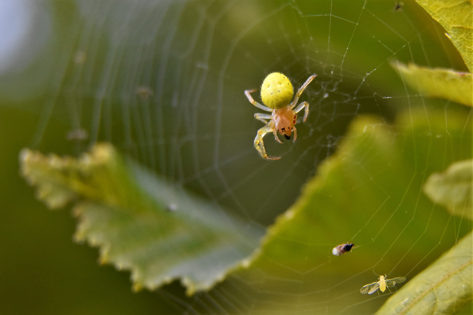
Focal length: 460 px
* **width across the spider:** 0.8cm.
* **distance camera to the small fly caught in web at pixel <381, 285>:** 4.0cm.
